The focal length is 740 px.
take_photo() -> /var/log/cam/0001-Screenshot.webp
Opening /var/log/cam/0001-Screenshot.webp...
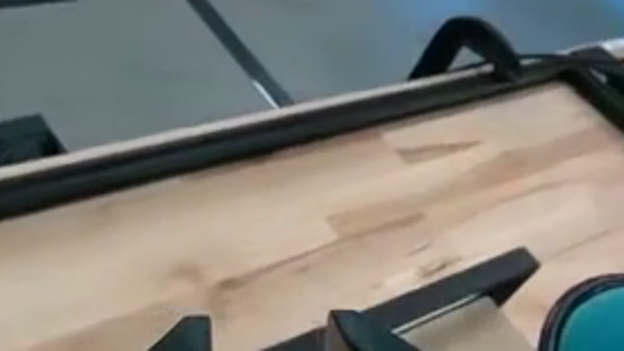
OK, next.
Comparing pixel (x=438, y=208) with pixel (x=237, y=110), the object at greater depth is pixel (x=237, y=110).
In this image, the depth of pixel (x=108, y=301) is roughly 44.7 centimetres.
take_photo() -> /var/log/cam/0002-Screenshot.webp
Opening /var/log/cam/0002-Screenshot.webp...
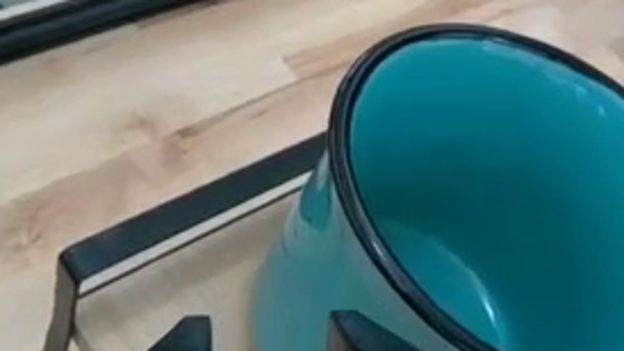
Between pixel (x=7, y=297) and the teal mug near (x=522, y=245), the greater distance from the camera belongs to pixel (x=7, y=297).
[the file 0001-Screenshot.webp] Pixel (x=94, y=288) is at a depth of 45.0 centimetres.
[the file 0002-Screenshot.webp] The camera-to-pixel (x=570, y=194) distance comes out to 25.1 centimetres.
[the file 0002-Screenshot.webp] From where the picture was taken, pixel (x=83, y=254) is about 20.4 centimetres away.
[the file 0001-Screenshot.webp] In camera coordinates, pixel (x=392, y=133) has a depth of 68.8 centimetres.
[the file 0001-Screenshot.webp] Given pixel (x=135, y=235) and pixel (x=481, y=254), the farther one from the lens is pixel (x=481, y=254).
